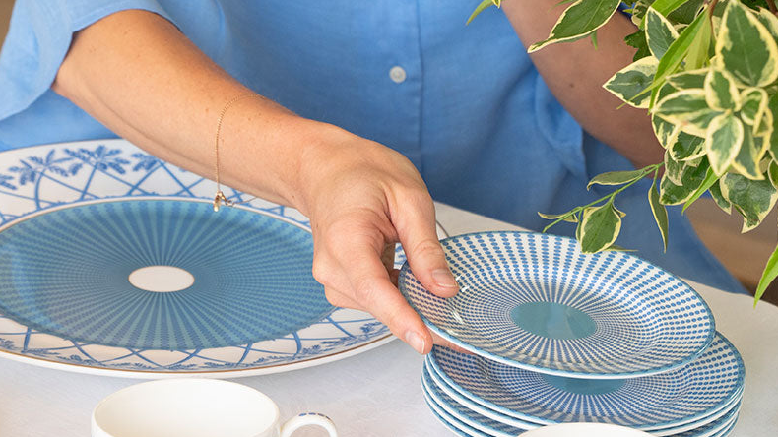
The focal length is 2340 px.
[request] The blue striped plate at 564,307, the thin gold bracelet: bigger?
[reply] The blue striped plate is the bigger object.
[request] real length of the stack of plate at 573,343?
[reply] Around 0.17 metres long.
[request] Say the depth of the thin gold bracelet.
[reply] Depth: 1.31 metres.
